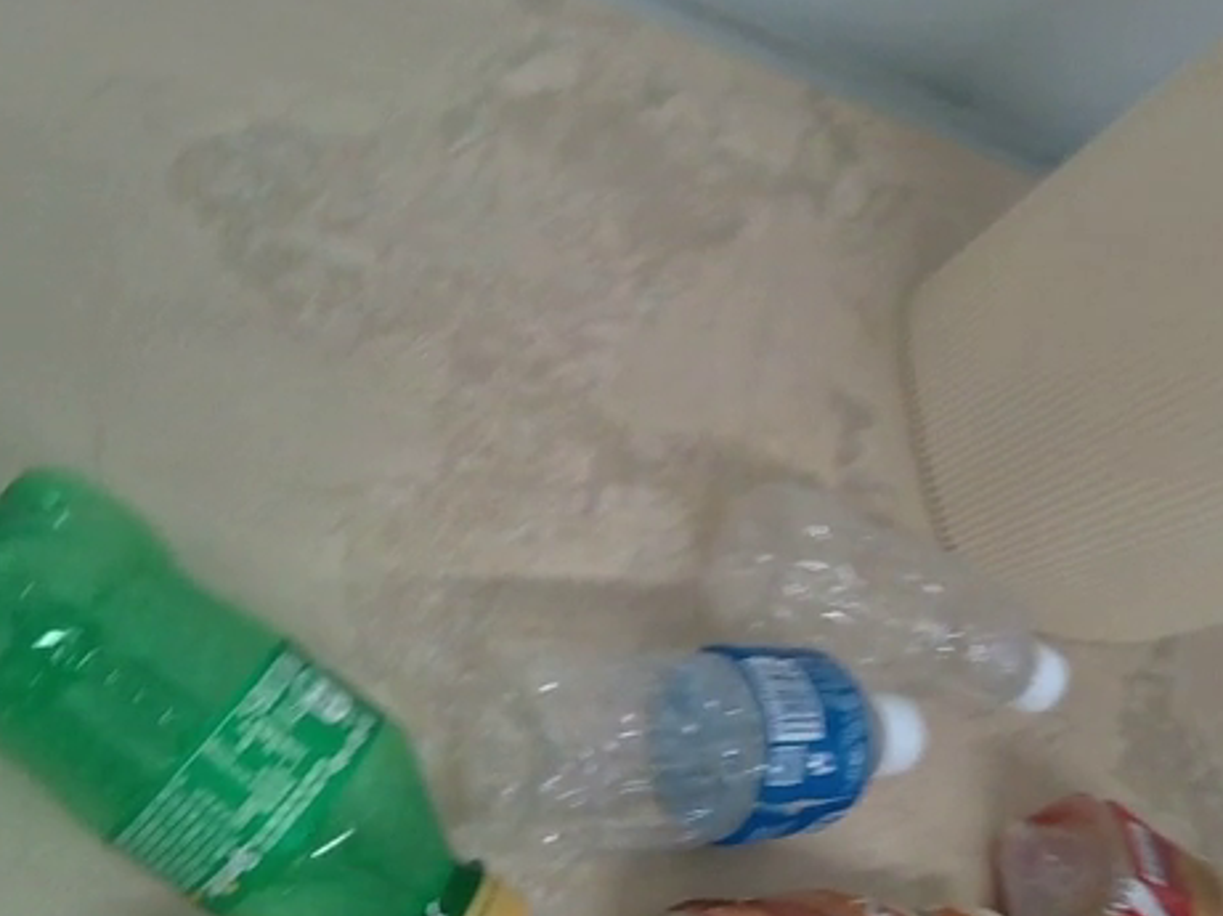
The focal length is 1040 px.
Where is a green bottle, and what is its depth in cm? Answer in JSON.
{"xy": [54, 643], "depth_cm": 21.6}
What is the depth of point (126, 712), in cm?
21.9
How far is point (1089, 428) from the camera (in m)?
0.42
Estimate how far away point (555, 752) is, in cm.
27.2
